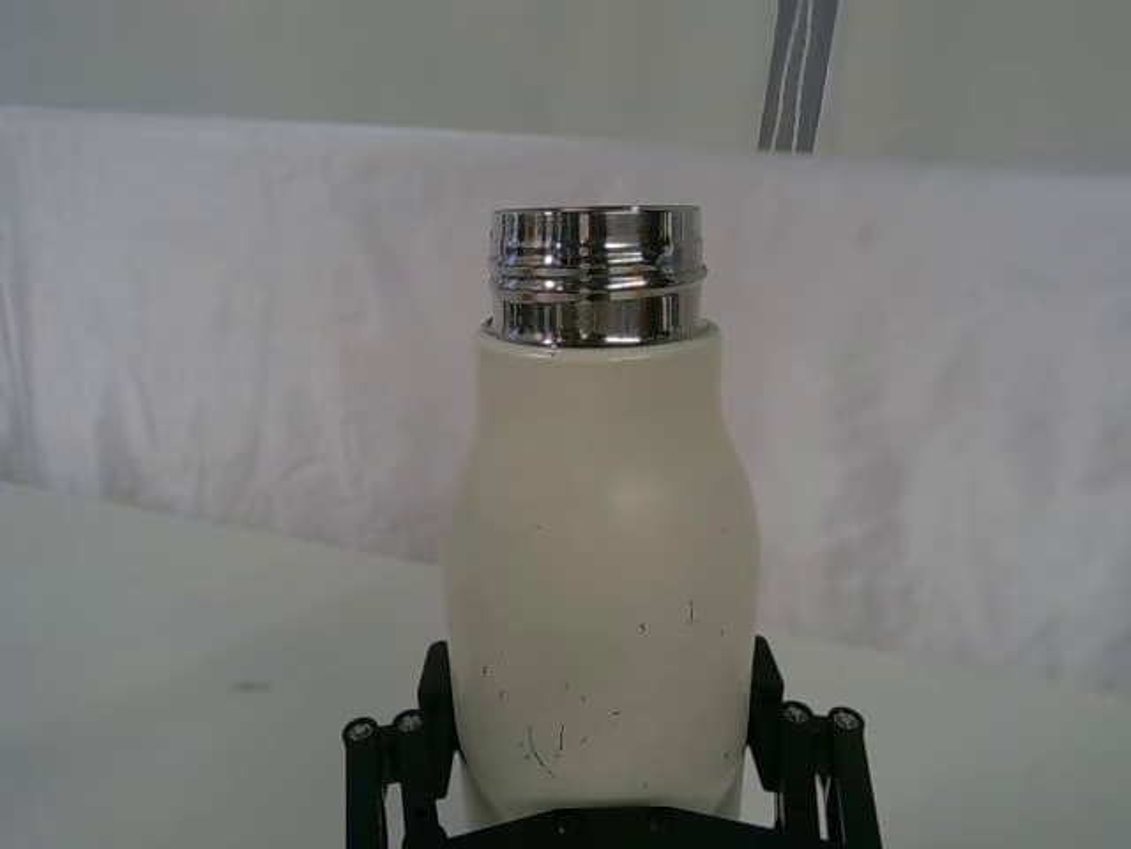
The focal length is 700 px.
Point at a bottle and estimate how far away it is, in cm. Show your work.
Position in the image: (603, 547)
Edge pixels: (590, 207), (607, 803)
Size in the image = √((607 - 590)² + (803 - 207)²) = 596 px
Actual size ≈ 11.1 cm
Depth = focal length · actual size / size in the image = 700 · 11.1 / 596 = 13.0 cm
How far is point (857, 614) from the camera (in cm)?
51.1
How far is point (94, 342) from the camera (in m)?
0.605
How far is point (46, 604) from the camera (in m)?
0.427
